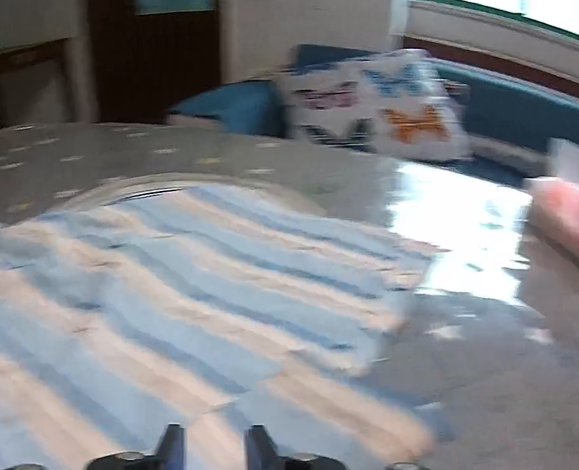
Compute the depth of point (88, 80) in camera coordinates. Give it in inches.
Approx. 94.8in.

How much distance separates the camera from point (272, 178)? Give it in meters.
Approx. 0.567m.

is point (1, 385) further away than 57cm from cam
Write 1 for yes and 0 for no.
0

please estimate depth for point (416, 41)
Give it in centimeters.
Approx. 205.3cm.

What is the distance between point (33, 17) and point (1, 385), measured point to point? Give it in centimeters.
Approx. 284.9cm.

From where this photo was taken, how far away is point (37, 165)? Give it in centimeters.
Approx. 61.1cm.

